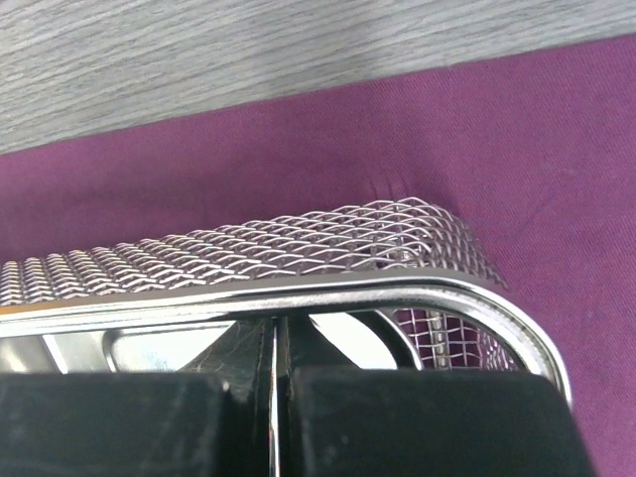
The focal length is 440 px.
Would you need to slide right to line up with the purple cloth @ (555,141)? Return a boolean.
True
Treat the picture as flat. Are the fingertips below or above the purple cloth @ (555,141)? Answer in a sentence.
In the picture, the fingertips are below the purple cloth @ (555,141).
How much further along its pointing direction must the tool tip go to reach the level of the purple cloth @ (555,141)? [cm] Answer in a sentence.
For the fingertips to be even with the purple cloth @ (555,141), the arm must advance 1.8 centimetres.
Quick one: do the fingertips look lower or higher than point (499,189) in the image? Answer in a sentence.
The fingertips are lower in the image.
